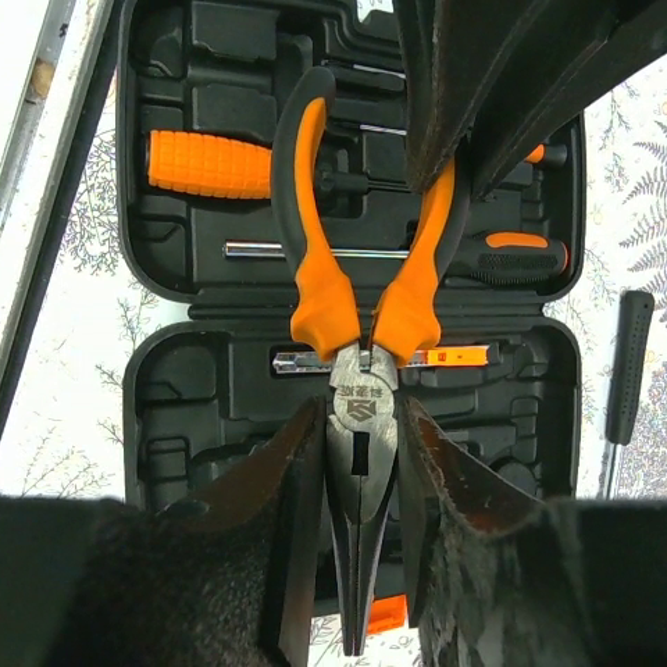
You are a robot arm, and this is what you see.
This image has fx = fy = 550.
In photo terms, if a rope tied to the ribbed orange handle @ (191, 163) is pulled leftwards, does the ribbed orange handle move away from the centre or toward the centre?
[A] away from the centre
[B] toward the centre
A

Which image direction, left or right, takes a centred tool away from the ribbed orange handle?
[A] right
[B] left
A

